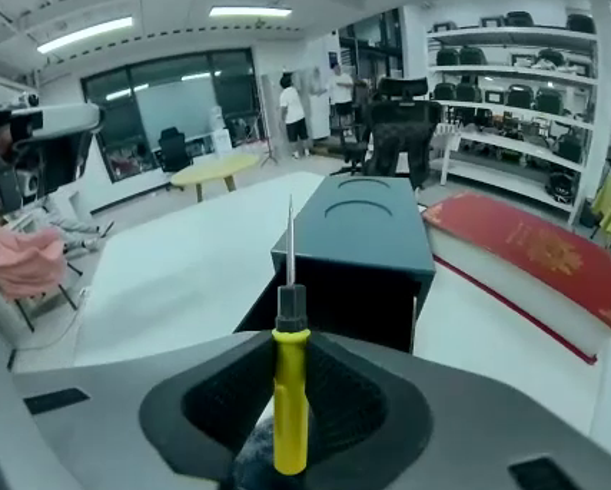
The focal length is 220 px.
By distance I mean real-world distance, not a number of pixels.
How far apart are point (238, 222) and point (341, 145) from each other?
2432 millimetres

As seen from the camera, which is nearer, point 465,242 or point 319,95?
point 465,242

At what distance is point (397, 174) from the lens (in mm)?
1575

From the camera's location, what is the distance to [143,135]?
3282mm

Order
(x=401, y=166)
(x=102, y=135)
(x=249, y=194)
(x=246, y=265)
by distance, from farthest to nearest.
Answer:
(x=102, y=135), (x=401, y=166), (x=249, y=194), (x=246, y=265)

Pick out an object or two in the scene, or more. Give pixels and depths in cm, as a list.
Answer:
- container (367, 245): 20.6 cm

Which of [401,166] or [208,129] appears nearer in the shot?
[401,166]

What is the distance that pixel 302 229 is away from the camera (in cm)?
24.3

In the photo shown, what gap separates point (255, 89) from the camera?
4133mm

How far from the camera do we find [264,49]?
3581 mm

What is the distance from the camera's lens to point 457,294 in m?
0.239

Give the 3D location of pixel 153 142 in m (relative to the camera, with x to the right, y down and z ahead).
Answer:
(-3.005, -2.007, 3.443)

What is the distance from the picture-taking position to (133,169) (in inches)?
133.57

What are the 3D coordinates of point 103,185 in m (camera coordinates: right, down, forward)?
(-3.842, -1.077, 3.068)

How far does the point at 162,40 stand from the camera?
245.5 centimetres

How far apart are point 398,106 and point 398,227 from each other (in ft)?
4.890

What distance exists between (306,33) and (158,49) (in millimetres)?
3141

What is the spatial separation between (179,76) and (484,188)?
18.284 ft
